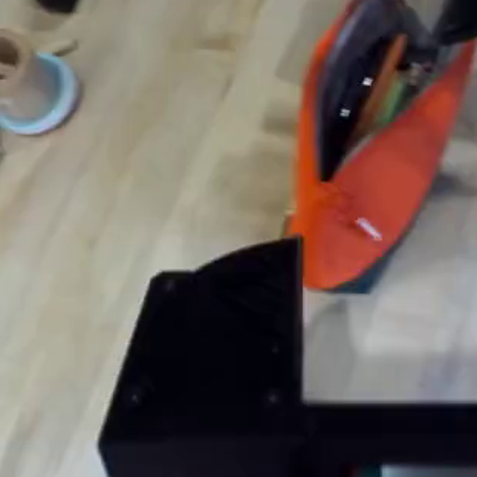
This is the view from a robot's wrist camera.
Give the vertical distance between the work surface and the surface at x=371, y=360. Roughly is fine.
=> 0 cm
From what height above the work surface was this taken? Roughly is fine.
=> 42 cm
